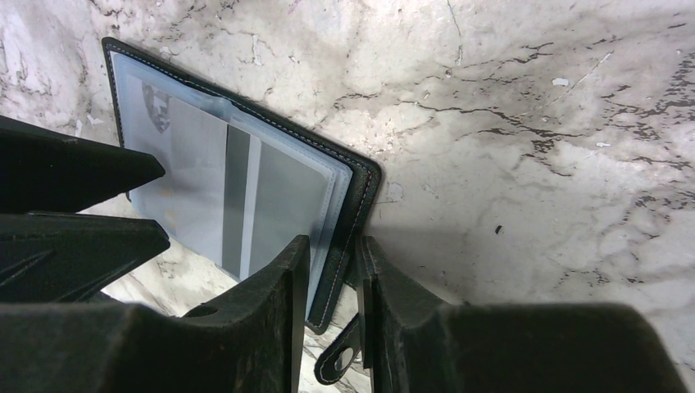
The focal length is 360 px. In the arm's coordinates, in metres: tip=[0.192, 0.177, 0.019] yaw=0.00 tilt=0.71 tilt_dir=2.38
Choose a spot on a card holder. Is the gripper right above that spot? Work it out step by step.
Card holder: pixel (271, 155)
Spot straight below the gripper: (337, 240)
Offset right in the picture ≈ -0.033 m
Offset up in the picture ≈ 0.033 m
Picture right, in the arm's axes = (cos(yaw), sin(yaw)) = (cos(0.00), sin(0.00)) = (1.000, 0.000)
Picture up, in the arm's axes = (-sin(yaw), cos(yaw)) = (0.000, 1.000)
Move = offset right * picture right + offset up * picture up = -0.033 * (1.000, 0.000) + 0.033 * (0.000, 1.000) = (-0.033, 0.033) m
Goal = tip + move = (0.192, 0.177) + (-0.033, 0.033) = (0.159, 0.210) m
Length of the move = sqrt((-0.033)^2 + 0.033^2) = 0.047 m
Lined up (within 0.02 m)? 0.047 >= 0.02, so no
